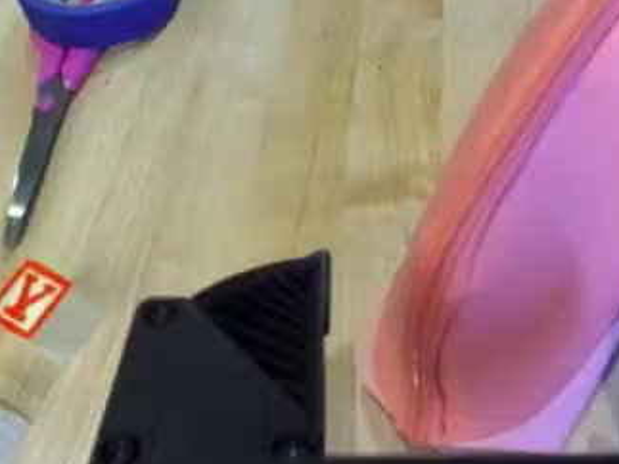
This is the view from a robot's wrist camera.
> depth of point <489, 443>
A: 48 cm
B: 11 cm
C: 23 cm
C
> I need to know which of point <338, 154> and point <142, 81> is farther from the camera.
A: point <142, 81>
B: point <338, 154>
A
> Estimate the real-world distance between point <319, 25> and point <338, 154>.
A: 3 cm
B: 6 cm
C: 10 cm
C
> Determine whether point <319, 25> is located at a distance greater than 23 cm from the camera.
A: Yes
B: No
A
